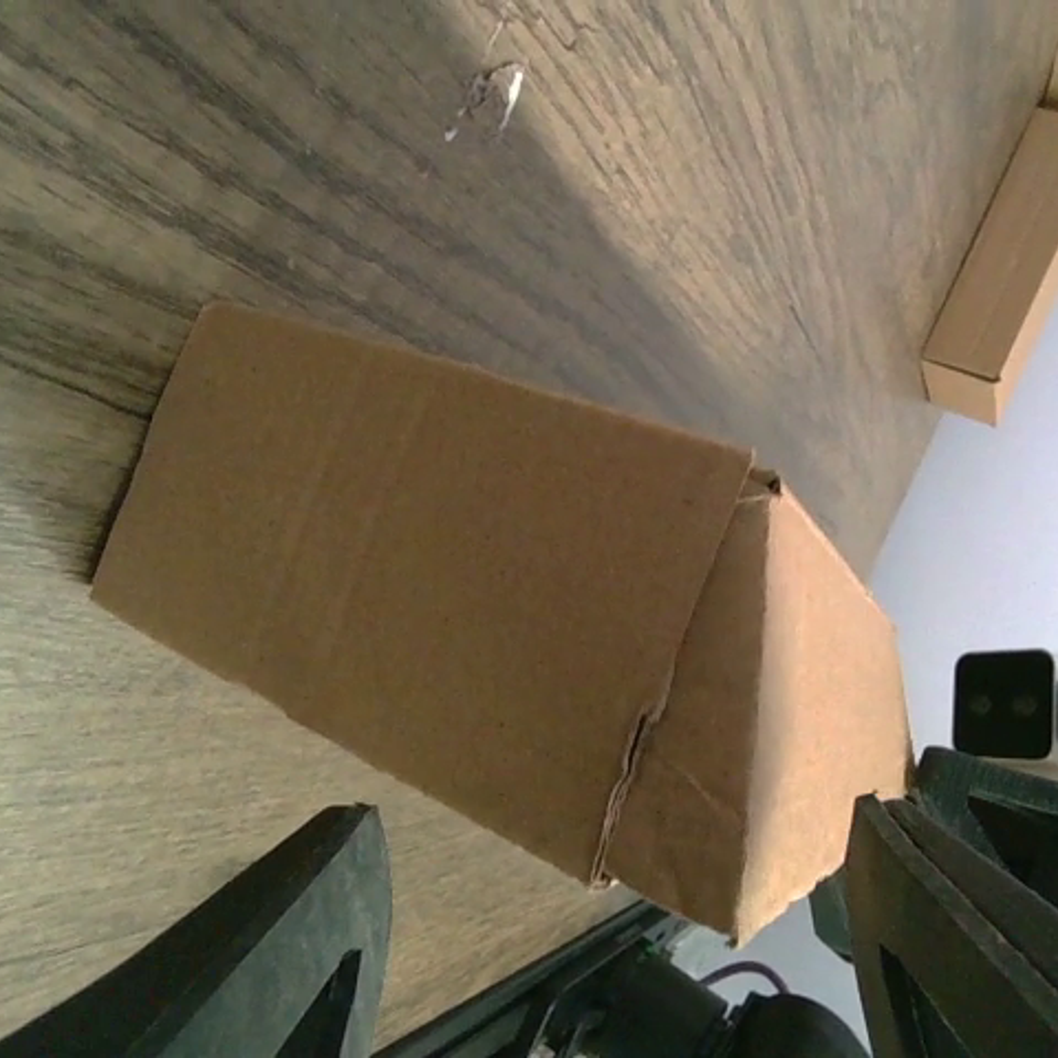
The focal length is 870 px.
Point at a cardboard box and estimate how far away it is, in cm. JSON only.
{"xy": [547, 605], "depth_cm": 10.0}
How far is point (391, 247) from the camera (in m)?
0.157
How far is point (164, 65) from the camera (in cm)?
11.2
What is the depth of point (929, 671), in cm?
74.1
